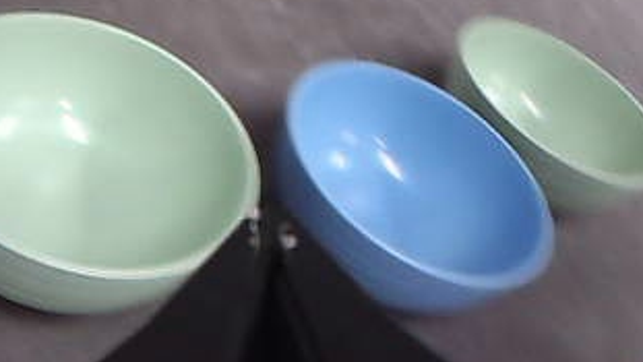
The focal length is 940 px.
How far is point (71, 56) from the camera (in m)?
0.408
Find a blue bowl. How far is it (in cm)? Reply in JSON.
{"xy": [393, 174], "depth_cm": 49.2}
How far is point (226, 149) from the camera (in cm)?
40.2
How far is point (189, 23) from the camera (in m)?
0.542
